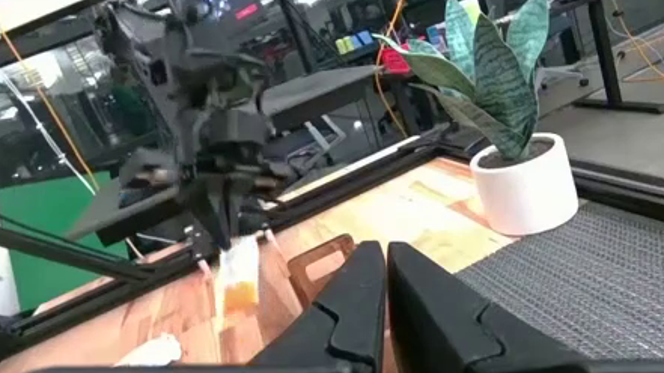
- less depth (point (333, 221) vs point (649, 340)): point (649, 340)
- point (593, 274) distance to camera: 0.39 metres
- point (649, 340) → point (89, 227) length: 1.03 metres
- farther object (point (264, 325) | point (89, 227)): point (89, 227)
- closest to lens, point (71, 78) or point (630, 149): point (630, 149)
